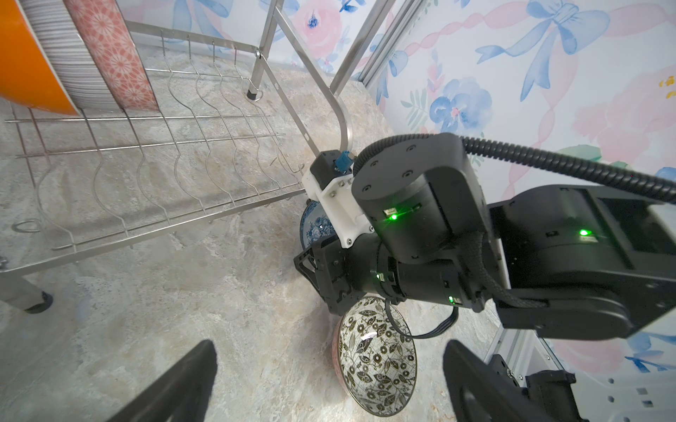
Which sits in front relative to the camera, the blue-white floral bowl @ (313, 226) or the spot at pixel (592, 288)? The spot at pixel (592, 288)
The spot at pixel (196, 400) is it farther from camera than the black-white leaf bowl @ (377, 359)? No
Distance from camera to the spot at pixel (495, 327) minus distance to the spot at pixel (284, 144): what is it? In inches, please. Around 3.0 inches
Tell me the distance between the camera and the spot at pixel (518, 248). In inches, please. Around 6.1 inches
Work out how far the black-white leaf bowl @ (377, 359) is from the blue-white floral bowl @ (313, 226). In inches, please. Around 7.6 inches
Tell me if the spot at pixel (492, 391) is farther away than the spot at pixel (323, 369). No
